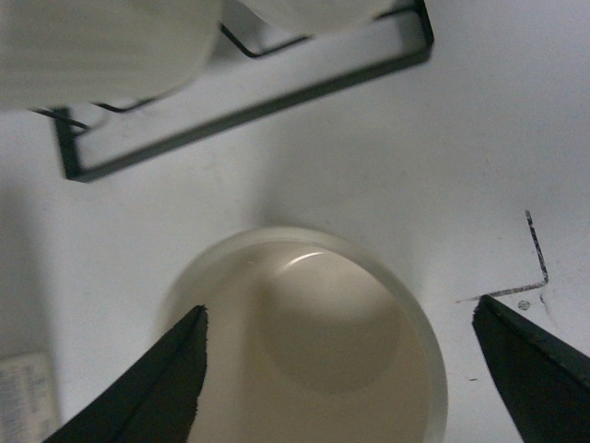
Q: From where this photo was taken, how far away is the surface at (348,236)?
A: It's 19.3 centimeters away.
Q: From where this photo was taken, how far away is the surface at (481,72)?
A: It's 18.1 centimeters away.
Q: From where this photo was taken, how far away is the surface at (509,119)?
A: It's 17.7 centimeters away.
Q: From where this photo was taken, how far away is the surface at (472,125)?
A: It's 18.1 centimeters away.
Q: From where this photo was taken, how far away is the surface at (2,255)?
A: It's 25.3 centimeters away.
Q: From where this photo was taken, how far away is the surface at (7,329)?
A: It's 24.9 centimeters away.
